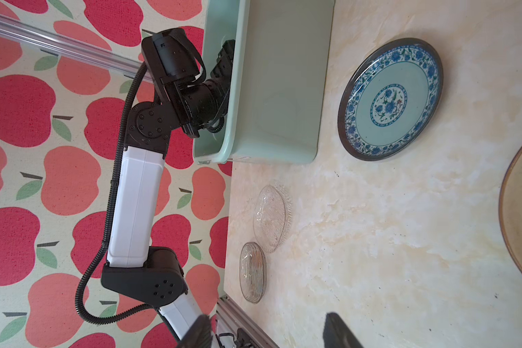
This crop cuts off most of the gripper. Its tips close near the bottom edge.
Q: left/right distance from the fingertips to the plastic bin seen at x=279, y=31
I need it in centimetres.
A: right 2.6
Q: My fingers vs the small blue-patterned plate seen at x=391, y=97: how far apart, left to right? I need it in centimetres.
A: right 17.7
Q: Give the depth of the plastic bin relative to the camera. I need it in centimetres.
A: 37.0
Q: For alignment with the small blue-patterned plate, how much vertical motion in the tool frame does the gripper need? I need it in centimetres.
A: up 5.8
